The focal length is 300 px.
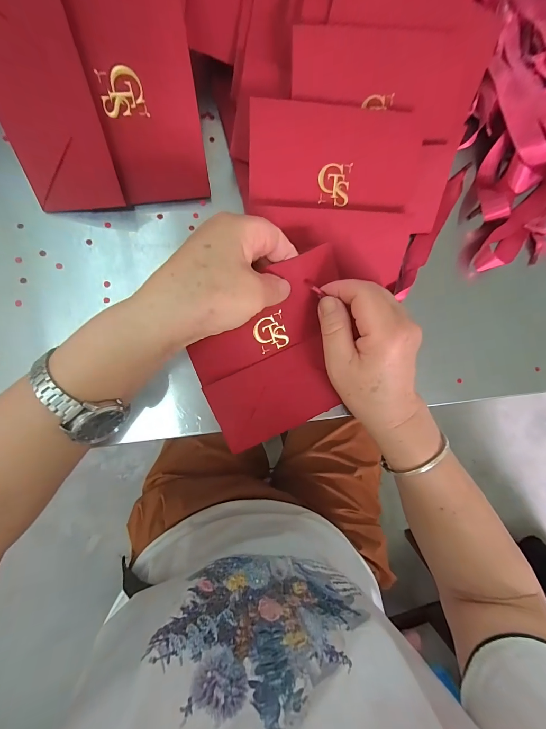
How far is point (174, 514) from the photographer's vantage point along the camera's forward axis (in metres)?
0.397

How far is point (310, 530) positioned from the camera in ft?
1.231

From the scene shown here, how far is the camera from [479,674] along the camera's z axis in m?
0.211

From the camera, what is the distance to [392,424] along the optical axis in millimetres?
234

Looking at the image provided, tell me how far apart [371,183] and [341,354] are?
15.2cm

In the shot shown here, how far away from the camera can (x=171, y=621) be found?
0.701 ft

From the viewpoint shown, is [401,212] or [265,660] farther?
[401,212]

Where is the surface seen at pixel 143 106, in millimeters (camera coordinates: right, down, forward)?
(-97, -193, 224)

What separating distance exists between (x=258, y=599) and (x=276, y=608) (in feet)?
0.057

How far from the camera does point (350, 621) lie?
0.230m

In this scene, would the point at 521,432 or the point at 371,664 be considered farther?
the point at 521,432

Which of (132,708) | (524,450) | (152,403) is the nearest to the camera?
(132,708)

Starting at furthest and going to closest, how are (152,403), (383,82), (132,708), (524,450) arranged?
(524,450)
(152,403)
(383,82)
(132,708)

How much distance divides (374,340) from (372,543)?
34.8cm

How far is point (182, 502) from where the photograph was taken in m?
0.400

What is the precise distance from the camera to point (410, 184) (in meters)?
0.258

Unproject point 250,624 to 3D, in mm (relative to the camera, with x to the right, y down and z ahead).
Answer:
(-18, 206, 237)

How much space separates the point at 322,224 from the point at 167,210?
0.139m

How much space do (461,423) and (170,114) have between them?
1295 millimetres

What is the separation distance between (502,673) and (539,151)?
437 mm

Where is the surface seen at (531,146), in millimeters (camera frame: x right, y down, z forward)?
(252, -212, 291)

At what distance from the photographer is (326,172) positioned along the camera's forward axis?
244mm

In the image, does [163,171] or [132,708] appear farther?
[163,171]
